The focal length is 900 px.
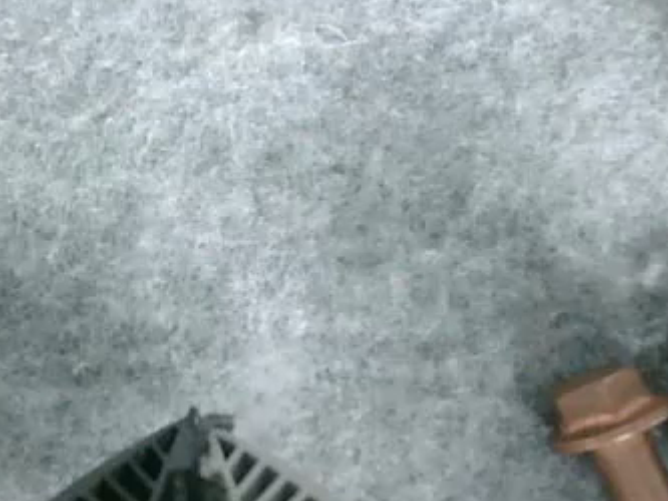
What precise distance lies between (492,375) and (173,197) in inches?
2.57

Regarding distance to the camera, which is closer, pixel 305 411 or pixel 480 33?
pixel 305 411

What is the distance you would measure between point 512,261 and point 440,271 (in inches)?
0.51

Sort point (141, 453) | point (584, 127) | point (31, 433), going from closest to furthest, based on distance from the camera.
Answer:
point (141, 453) < point (31, 433) < point (584, 127)

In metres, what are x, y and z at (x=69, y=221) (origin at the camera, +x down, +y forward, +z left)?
(-0.005, 0.161, 0.048)

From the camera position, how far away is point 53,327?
6.16 inches

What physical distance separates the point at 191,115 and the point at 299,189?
0.025m

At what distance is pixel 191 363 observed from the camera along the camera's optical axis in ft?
0.516

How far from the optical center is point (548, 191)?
0.560 feet

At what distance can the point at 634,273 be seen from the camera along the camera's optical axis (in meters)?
0.168

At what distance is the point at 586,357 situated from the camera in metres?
0.164

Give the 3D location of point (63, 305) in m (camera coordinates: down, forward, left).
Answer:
(0.010, 0.158, 0.048)

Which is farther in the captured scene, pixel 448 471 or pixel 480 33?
pixel 480 33

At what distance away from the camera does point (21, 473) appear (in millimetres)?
150

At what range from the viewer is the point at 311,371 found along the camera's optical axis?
0.159 metres

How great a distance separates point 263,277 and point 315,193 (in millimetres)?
18

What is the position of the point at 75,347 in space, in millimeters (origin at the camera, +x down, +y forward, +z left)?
(17, 156, 46)

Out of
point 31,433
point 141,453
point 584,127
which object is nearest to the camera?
point 141,453

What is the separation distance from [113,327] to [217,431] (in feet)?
0.139

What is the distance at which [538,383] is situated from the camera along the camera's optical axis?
16.2 cm

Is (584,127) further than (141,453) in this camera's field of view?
Yes

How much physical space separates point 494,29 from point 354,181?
0.131 ft

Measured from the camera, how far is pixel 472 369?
16.1cm
